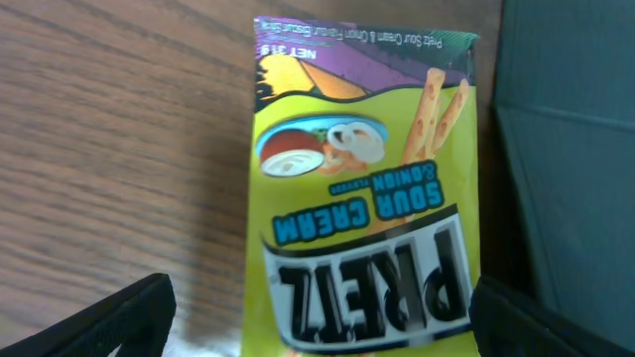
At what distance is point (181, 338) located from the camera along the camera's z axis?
12.3 centimetres

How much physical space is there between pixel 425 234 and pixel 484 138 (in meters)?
0.06

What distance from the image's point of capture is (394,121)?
0.333 ft

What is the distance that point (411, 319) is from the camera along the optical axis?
98 millimetres

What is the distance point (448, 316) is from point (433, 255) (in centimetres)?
2.0

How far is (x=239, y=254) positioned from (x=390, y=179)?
0.07 metres

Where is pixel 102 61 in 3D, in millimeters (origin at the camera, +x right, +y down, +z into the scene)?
(-90, -48, 132)

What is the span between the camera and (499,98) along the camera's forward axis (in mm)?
140

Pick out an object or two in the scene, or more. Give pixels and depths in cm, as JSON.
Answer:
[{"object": "Pretz packet", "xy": [366, 198], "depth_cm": 9.8}]

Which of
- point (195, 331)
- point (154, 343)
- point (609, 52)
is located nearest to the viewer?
point (154, 343)

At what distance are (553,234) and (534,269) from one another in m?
0.02

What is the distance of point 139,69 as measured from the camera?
0.13 metres

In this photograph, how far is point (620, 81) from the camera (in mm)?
144

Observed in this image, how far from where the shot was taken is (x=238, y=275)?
126mm

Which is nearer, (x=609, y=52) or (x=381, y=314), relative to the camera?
(x=381, y=314)

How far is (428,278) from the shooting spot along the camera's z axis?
3.88 inches

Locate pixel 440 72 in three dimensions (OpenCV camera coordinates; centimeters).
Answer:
(4.0, -3.5, 10.6)

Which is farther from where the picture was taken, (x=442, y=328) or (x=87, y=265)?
(x=87, y=265)
